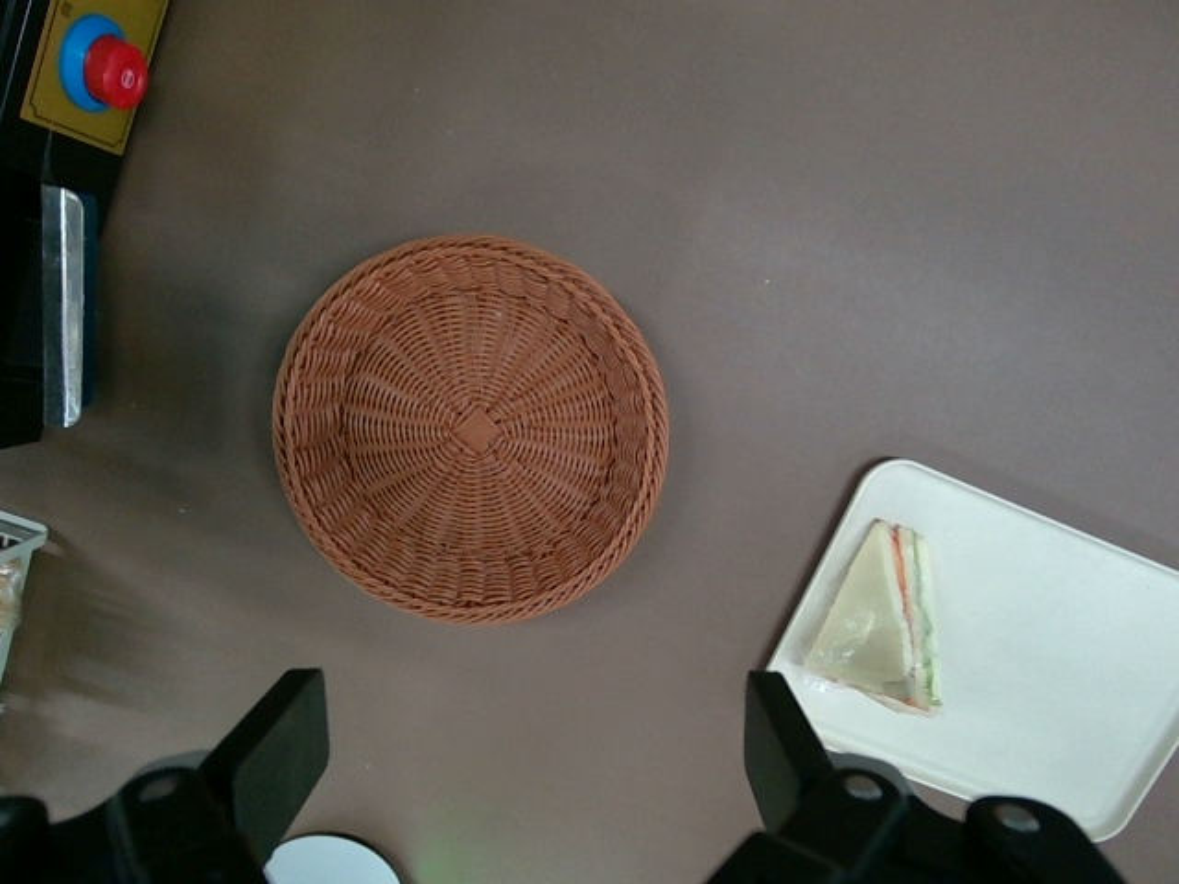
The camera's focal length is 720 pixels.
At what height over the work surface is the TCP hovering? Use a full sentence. The tool tip's height over the work surface is 42.7 centimeters.
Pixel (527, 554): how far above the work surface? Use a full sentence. Pixel (527, 554) is 2.0 centimeters above the work surface.
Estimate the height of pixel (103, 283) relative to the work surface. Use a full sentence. Measured up from the work surface, pixel (103, 283) is at 0.0 centimeters.
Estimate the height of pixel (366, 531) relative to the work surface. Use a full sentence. Relative to the work surface, the height of pixel (366, 531) is 2.6 centimeters.
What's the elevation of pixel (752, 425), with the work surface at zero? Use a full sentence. Pixel (752, 425) is 0.0 centimeters above the work surface.
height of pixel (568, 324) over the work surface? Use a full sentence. Relative to the work surface, the height of pixel (568, 324) is 1.8 centimeters.
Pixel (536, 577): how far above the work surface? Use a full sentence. Pixel (536, 577) is 3.7 centimeters above the work surface.
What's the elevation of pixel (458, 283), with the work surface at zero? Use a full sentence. Relative to the work surface, the height of pixel (458, 283) is 2.3 centimeters.
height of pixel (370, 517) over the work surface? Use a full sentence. Relative to the work surface, the height of pixel (370, 517) is 1.8 centimeters.
